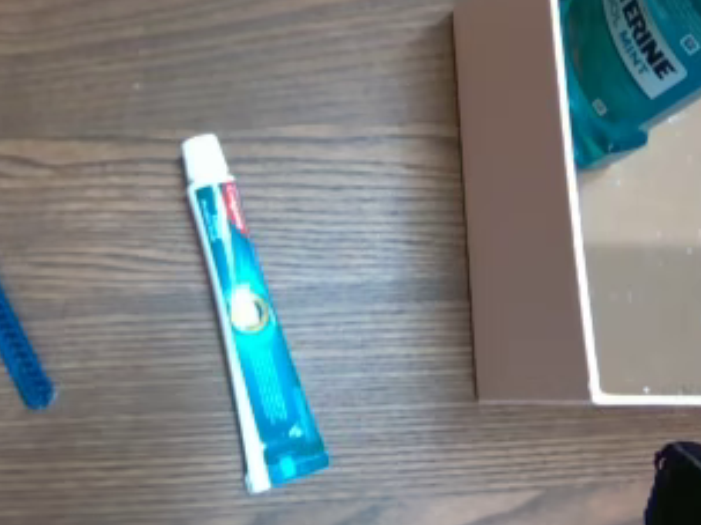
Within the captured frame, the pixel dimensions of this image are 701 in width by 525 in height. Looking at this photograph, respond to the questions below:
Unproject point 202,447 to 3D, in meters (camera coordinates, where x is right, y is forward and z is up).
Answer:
(-0.060, 0.304, -0.074)

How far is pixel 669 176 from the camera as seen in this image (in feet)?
1.195

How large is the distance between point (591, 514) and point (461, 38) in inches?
8.42

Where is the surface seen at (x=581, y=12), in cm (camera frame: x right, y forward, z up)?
(9.3, 30.3, 10.1)

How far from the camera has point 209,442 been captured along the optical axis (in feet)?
1.000

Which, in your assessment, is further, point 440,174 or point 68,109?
point 440,174

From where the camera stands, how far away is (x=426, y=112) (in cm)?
34.9

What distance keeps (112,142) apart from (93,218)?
0.035 metres

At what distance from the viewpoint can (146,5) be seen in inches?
13.11

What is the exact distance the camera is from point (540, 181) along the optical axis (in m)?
0.265

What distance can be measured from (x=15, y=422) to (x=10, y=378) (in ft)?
0.058

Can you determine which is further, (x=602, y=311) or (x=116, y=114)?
(x=602, y=311)

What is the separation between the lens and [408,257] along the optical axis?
0.335 meters

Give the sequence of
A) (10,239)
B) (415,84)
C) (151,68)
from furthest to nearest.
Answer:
(415,84) → (151,68) → (10,239)

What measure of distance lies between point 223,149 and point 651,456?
0.746ft

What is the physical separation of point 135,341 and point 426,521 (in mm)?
139

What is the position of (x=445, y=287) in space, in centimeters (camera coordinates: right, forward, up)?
(4.1, 33.6, -1.1)

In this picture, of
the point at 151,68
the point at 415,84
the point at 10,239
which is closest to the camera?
the point at 10,239

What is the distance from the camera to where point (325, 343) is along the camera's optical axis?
321mm

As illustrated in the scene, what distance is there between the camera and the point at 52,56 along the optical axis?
320mm

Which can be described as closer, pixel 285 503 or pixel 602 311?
pixel 285 503

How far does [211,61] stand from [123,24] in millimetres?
44

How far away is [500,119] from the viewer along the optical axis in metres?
0.297
